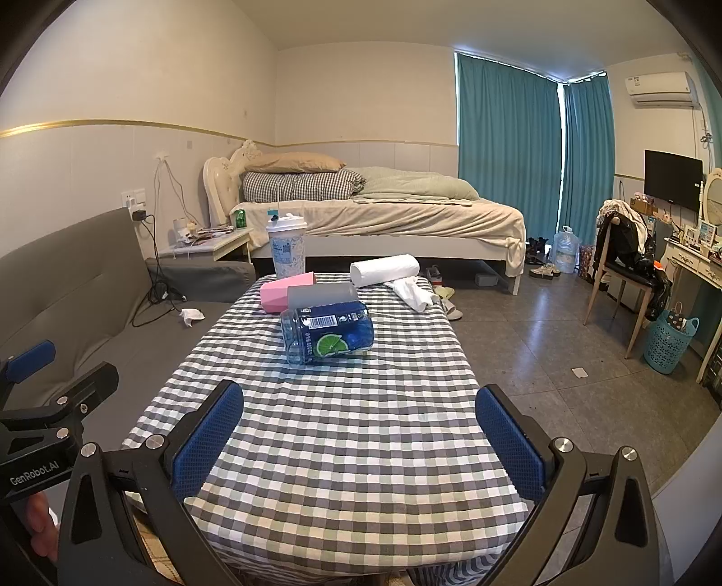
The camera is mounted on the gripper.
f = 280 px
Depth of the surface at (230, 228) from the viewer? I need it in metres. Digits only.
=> 1.430
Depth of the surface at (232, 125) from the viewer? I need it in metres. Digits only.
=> 1.774
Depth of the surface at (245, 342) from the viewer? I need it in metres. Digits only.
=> 0.376
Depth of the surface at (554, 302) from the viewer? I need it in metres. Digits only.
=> 1.667
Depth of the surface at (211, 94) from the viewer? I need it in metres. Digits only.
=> 1.361
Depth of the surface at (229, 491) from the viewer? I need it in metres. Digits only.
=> 0.173
